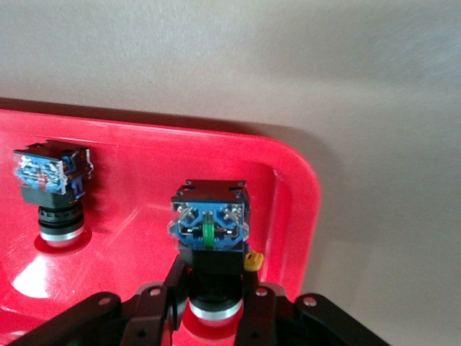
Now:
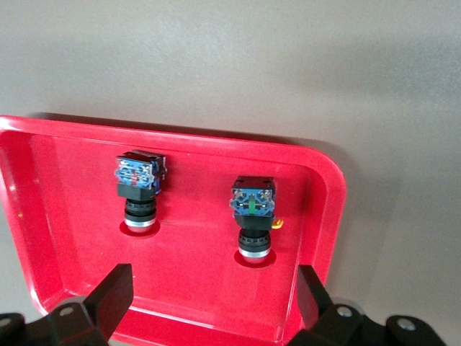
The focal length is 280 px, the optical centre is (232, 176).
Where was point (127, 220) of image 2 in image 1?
[42, 234]
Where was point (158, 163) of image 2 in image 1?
[74, 158]
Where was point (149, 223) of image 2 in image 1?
[74, 234]
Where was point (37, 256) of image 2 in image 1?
out of view
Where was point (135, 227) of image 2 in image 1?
[55, 241]
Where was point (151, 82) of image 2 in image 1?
[56, 46]
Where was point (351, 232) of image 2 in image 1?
[329, 244]
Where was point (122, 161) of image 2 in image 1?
[23, 157]
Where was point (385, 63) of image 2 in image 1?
[379, 17]
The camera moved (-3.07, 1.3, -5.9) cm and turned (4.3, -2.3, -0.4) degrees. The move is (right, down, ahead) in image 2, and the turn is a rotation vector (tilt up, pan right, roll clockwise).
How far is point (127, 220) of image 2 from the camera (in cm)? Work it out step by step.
Same point in image 1: (42, 234)
Lens distortion: small
Without the rotation = (42, 234) rotated by (-4.3, 2.3, 0.4) degrees = (54, 253)
Disparity in x = 54 − 127 = -73 px
Pixels from centre = 54 − 232 = -178 px
Depth = (focal length × move right − pixels from centre × move ahead) ÷ disparity = (280 × (-3.07) − (-178) × (-5.9)) ÷ (-73) = (-859.6 − 1050.2) ÷ (-73) = -1909.8 ÷ (-73) = 26.2 cm
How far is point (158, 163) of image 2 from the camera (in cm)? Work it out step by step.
Same point in image 1: (74, 158)
Lens distortion: small
Without the rotation = (74, 158) rotated by (-4.3, 2.3, 0.4) degrees = (89, 178)
Disparity in x = 89 − 158 = -69 px
Pixels from centre = 89 − 232 = -143 px
Depth = (focal length × move right − pixels from centre × move ahead) ÷ disparity = (280 × (-3.07) − (-143) × (-5.9)) ÷ (-69) = (-859.6 − 843.7) ÷ (-69) = -1703.3 ÷ (-69) = 24.7 cm
